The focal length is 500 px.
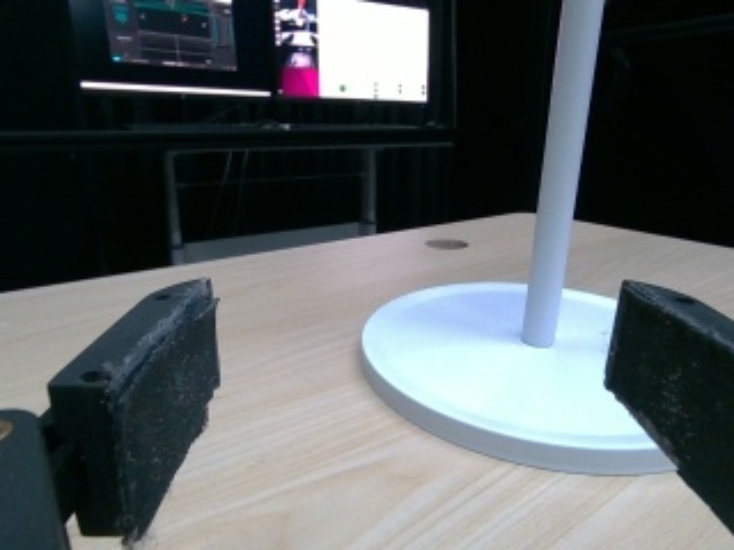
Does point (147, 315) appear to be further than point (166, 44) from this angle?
No

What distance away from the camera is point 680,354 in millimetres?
82

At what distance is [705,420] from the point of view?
0.253 feet

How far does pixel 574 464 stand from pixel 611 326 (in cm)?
14.5

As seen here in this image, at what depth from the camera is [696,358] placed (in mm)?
79

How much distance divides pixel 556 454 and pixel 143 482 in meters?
0.175

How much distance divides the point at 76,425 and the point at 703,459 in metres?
0.091

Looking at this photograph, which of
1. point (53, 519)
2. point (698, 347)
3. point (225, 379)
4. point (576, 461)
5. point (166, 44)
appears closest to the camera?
point (53, 519)

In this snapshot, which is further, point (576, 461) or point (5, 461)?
point (576, 461)

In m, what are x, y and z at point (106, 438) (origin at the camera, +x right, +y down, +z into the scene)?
(-0.033, 0.021, 0.062)

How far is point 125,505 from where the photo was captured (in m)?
0.064

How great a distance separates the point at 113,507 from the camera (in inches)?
2.54

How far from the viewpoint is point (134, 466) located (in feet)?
0.216

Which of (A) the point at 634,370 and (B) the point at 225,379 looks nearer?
(A) the point at 634,370

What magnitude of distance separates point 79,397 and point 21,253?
4.273 feet

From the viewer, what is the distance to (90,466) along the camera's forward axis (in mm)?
63

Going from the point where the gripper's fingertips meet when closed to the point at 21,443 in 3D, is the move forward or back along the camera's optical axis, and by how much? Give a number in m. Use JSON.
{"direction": "back", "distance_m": 0.057}

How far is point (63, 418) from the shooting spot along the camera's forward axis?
0.203 ft

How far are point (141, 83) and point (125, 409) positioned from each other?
885mm

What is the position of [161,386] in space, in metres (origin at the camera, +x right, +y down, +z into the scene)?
(-0.031, 0.017, 0.074)

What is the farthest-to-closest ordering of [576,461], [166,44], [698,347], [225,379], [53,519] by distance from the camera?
[166,44] → [225,379] → [576,461] → [698,347] → [53,519]

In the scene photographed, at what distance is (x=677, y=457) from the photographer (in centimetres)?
8.3

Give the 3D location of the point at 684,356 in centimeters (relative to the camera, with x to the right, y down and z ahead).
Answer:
(5.3, 1.3, 8.1)

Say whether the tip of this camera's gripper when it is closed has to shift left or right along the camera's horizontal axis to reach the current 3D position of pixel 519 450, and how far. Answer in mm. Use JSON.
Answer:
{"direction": "right", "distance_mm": 53}

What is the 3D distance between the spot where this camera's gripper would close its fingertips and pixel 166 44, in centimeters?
88.8

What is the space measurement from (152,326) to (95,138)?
80.3 cm

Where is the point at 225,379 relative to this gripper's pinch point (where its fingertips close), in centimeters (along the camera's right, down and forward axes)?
(-8.8, 5.0, 16.2)
